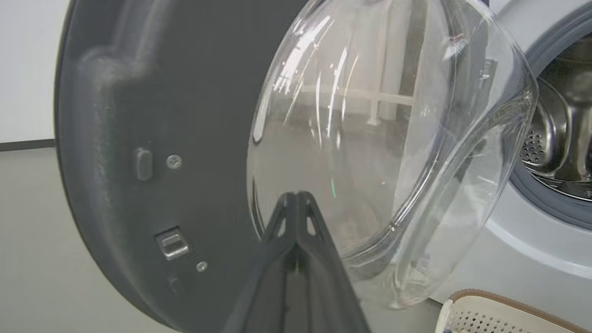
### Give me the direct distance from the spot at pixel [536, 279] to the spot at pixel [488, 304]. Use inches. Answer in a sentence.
I'd say 3.4 inches.

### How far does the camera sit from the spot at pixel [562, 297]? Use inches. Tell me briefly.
Somewhere near 16.4 inches.

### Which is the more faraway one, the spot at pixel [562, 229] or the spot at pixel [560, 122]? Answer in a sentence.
That's the spot at pixel [560, 122].

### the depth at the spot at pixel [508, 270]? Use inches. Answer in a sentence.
It's about 17.9 inches away.

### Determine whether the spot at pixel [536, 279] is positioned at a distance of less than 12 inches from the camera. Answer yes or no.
No.

